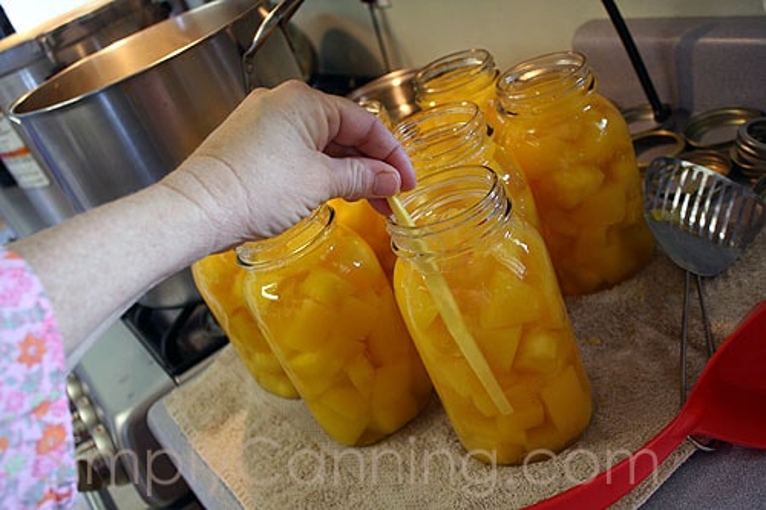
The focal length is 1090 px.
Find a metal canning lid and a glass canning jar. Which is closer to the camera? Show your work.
Metal canning lid: at (656, 146), depth: about 86.5 cm
Glass canning jar: at (492, 317), depth: about 63.6 cm
Depths: 63.6 < 86.5
Closer: glass canning jar
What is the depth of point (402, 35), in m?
1.08
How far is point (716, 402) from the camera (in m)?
0.64
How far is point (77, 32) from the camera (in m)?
1.00
